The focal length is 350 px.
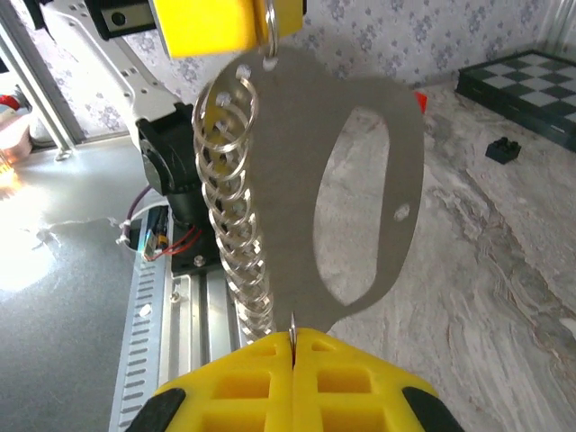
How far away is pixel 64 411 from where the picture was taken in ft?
1.020

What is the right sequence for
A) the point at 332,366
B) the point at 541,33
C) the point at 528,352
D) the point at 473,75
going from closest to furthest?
1. the point at 332,366
2. the point at 528,352
3. the point at 473,75
4. the point at 541,33

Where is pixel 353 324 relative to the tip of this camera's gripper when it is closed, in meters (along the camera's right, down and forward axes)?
(0.062, 0.070, 0.251)

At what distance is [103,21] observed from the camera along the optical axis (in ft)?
0.509

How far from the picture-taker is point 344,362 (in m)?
0.073

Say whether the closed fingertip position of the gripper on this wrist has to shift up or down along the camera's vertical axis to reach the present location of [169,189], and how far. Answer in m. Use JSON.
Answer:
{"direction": "up", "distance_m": 0.066}

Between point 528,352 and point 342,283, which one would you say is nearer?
point 528,352

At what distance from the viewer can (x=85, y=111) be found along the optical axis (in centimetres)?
66.6

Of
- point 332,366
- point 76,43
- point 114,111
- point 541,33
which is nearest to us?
point 332,366

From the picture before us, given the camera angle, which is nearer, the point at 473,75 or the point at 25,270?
the point at 25,270

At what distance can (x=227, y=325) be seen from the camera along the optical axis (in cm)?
35.8

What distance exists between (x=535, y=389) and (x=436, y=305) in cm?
10.0

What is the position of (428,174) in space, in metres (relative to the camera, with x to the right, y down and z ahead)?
(0.200, -0.061, 0.503)

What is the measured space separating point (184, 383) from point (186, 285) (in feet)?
1.158

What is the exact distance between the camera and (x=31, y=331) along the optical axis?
14.76 inches

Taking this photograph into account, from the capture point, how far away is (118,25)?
6.21 inches

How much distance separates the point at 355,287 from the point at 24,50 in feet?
2.136

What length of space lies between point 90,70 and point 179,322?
31.4cm

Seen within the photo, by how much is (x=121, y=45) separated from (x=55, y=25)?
79mm

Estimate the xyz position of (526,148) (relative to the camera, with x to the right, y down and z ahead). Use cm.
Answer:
(35.6, -10.1, 52.3)

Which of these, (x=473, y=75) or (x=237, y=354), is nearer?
(x=237, y=354)

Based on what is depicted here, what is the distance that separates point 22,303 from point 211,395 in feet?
1.493

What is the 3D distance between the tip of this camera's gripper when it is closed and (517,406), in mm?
282

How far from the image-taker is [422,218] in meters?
0.440

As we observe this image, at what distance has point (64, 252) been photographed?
46.0 cm

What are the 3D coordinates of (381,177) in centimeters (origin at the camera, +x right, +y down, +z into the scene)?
(13.3, -5.6, 50.8)

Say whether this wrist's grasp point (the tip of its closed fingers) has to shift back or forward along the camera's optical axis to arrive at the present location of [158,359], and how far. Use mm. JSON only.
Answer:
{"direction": "forward", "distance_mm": 245}
